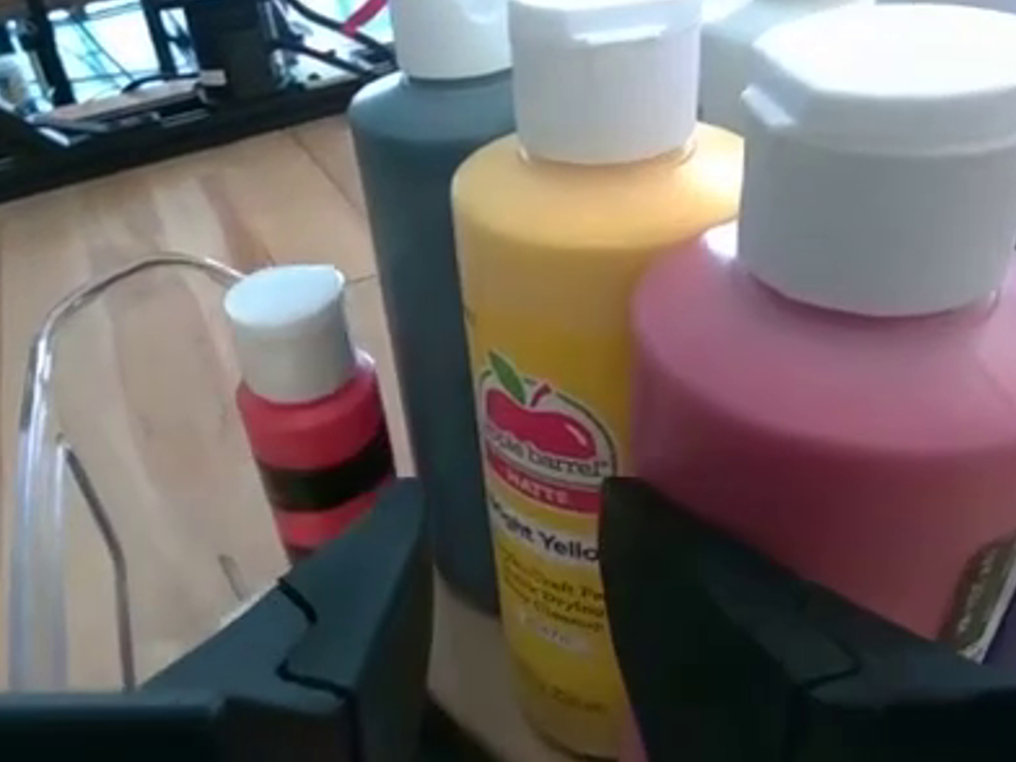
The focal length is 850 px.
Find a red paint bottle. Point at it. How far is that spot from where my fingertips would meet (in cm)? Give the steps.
Where the fingertips would meet: pixel (538, 516), depth ≈ 10.9 cm
Red paint bottle: pixel (307, 397), depth ≈ 18.3 cm
Forward = object depth − fingertip depth = 18.3 − 10.9 = 7.4 cm
Right of the fingertips ≈ -4.3 cm
Down from the fingertips ≈ -1.3 cm
Straight-line distance = √(forward² + right² + down²) = √(7.4² + (-4.3)² + (-1.3)²) = 8.7 cm
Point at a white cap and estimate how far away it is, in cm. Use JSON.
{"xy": [905, 94], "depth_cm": 6.9}
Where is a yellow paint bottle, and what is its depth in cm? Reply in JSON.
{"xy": [610, 177], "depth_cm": 11.5}
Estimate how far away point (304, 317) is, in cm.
17.5
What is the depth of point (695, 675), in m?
0.076
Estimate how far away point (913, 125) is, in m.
0.070
